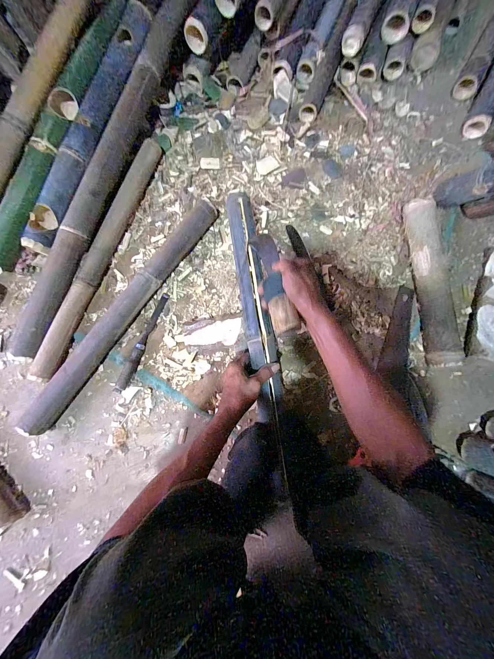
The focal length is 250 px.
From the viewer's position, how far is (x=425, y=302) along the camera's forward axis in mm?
591

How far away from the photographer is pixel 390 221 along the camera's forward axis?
0.665 metres

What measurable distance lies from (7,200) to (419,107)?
1.126 meters

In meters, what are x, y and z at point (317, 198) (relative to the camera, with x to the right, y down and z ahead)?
(0.191, -0.354, 0.681)

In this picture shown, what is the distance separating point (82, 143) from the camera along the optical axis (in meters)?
0.598

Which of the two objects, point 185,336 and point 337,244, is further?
point 337,244

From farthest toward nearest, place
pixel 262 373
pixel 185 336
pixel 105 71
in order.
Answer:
pixel 105 71, pixel 185 336, pixel 262 373

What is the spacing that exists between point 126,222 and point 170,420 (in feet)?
1.705

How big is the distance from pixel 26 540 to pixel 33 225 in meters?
0.683

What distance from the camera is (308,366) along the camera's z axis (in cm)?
58.8

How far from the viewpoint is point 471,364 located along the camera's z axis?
589 millimetres

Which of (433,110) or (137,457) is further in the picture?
(433,110)

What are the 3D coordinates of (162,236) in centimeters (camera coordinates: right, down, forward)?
(-22.2, -24.6, 66.1)

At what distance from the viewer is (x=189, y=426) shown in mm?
573

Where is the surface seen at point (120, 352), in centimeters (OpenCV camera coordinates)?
(-29.5, 5.4, 58.7)

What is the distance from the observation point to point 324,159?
702 millimetres

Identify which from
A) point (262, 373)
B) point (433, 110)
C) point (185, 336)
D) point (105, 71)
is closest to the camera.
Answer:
point (262, 373)

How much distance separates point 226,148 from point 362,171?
38.4cm

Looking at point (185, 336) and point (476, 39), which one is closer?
point (185, 336)

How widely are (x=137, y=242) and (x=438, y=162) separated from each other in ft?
2.785

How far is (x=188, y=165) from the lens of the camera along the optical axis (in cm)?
70.5

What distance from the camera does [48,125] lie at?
580mm

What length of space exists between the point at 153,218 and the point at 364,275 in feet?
1.884
